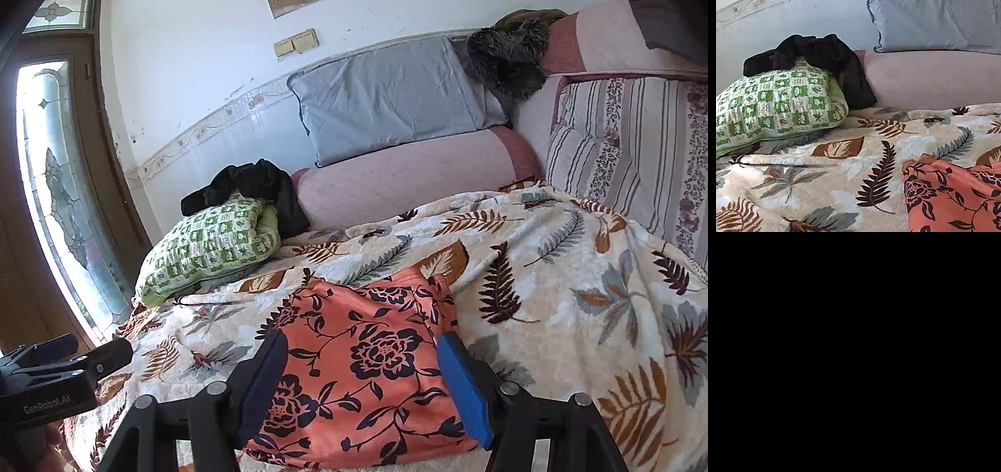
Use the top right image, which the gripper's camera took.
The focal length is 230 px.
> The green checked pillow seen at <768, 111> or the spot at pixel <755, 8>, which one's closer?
It's the green checked pillow seen at <768, 111>.
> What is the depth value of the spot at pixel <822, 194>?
It's about 42.9 cm away.
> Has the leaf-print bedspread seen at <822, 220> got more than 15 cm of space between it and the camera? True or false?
True.
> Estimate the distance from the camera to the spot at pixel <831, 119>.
62.0 cm or so.
